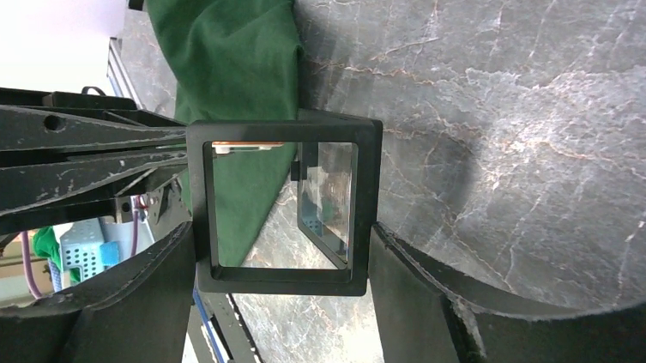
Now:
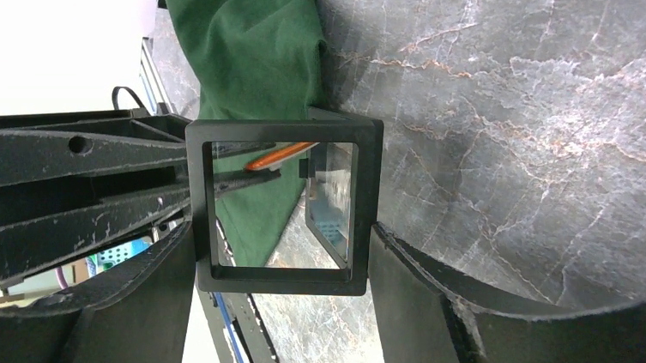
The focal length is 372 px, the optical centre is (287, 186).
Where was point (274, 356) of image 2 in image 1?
[253, 348]
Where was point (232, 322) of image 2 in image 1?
[209, 319]
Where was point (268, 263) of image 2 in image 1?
[247, 259]
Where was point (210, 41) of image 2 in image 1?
[191, 46]
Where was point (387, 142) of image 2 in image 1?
hidden
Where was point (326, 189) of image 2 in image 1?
[304, 185]
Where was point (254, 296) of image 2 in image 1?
[235, 293]
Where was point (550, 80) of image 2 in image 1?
[498, 88]
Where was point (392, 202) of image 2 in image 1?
hidden
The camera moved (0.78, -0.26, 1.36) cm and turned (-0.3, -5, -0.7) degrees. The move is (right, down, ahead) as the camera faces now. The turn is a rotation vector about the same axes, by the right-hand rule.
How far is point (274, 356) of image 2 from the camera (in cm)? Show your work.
Same point in image 1: (253, 348)
Lens distortion: small
Corrected for the turn = (253, 348) rotated by (0.3, 5, 0.7) degrees = (284, 345)
Shift in y = 345 - 356 = -11 px
Pixels from centre = 345 - 186 = 159 px
Depth = (focal length · move down - pixels from centre · move ahead) / shift = (372 · (-0.26) - 159 · 1.36) / (-11) = (-96.72 - 216.24) / (-11) = -312.96 / (-11) = 28.5 cm
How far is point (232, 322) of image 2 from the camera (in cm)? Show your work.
Same point in image 1: (209, 319)
Lens distortion: small
Corrected for the turn = (209, 319) rotated by (0.3, 5, 0.7) degrees = (241, 314)
Shift in x = 241 - 232 = 9 px, too small to triangulate
Depth by eye ≈ 35.5 cm
